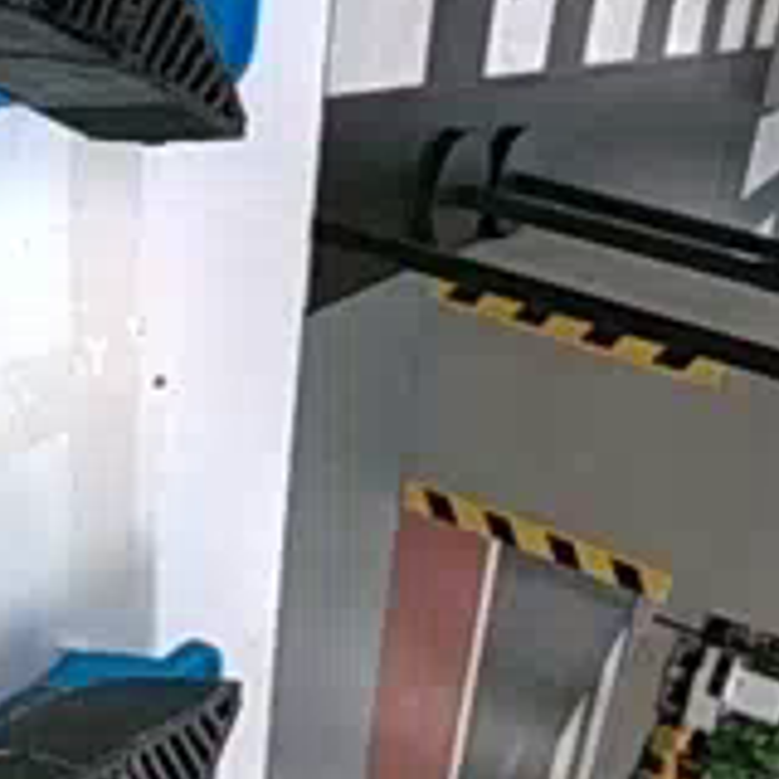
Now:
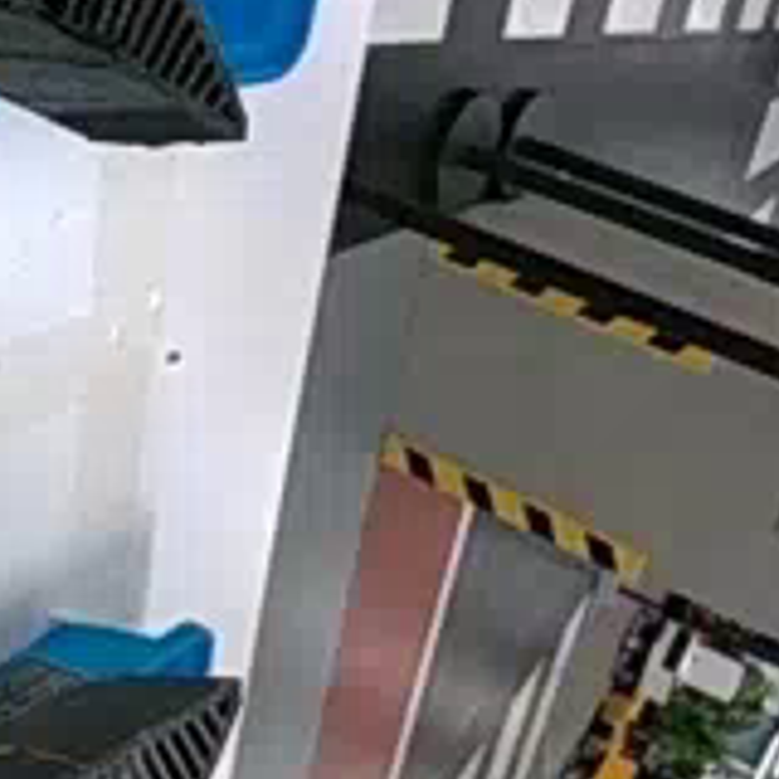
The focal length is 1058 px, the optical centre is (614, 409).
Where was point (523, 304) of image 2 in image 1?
[528, 335]
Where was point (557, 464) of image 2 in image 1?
[575, 490]
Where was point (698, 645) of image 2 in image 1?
[741, 668]
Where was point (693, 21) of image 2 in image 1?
[673, 46]
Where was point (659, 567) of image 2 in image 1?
[681, 585]
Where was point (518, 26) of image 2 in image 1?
[498, 65]
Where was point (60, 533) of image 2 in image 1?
[61, 560]
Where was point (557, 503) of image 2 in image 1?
[579, 532]
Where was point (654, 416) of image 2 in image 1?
[668, 434]
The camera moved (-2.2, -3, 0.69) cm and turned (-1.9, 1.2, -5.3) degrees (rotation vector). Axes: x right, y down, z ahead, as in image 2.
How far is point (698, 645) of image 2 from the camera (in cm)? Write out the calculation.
Same point in image 1: (741, 668)
Lens distortion: small
With the camera's turn undone = (741, 668) rotated by (1.9, -1.2, 5.3) degrees = (695, 640)
Disparity in y = 640 - 645 = -5 px, too small to triangulate
Depth ≈ 967.6 cm
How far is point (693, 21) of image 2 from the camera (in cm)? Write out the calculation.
Same point in image 1: (673, 46)
Lens distortion: small
With the camera's turn undone = (673, 46) rotated by (1.9, -1.2, 5.3) degrees = (687, 13)
Disparity in y = 13 - 21 = -8 px, too small to triangulate
Depth ≈ 414.5 cm
